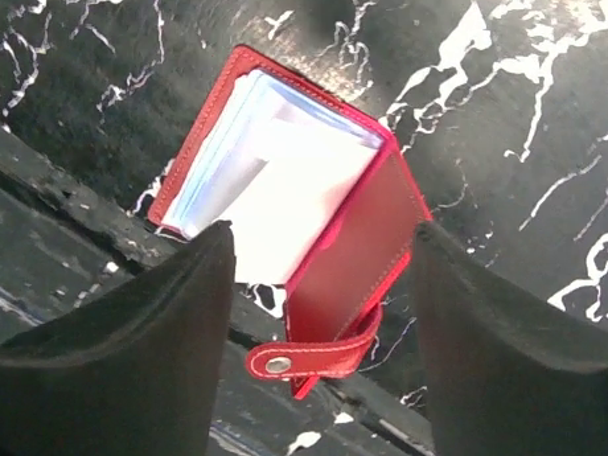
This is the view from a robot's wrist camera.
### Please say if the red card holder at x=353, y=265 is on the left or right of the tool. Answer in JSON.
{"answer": "right"}

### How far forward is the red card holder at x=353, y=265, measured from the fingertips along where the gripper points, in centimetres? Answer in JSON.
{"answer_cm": 4.3}

